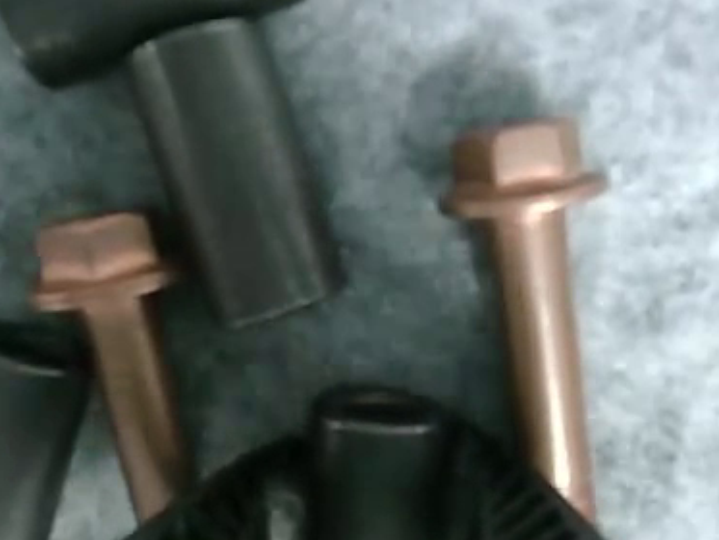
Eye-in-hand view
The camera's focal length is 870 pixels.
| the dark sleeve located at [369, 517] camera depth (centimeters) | 10.4 |
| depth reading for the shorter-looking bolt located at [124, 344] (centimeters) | 10.8 |
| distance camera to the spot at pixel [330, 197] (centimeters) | 11.4 |
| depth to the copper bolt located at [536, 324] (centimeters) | 10.6 |
